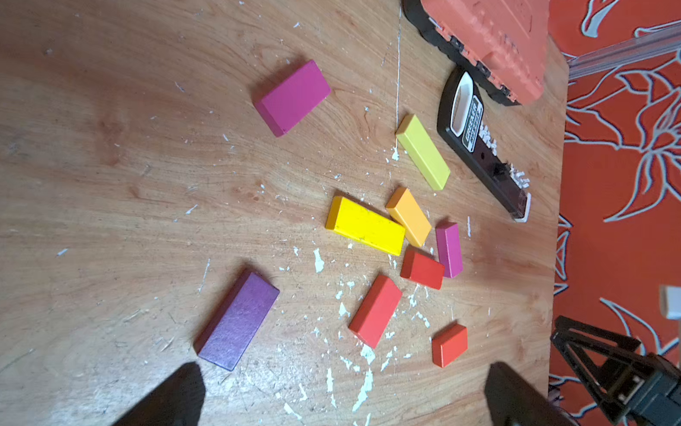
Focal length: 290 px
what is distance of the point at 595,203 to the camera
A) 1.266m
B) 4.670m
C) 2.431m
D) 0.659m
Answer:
D) 0.659m
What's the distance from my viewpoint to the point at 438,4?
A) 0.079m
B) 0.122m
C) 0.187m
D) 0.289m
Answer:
D) 0.289m
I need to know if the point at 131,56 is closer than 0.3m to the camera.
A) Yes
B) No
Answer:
A) Yes
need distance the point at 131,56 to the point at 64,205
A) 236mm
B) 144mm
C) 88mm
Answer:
C) 88mm
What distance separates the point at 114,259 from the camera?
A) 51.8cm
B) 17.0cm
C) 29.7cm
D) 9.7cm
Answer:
B) 17.0cm
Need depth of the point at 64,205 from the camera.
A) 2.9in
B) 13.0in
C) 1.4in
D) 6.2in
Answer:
D) 6.2in
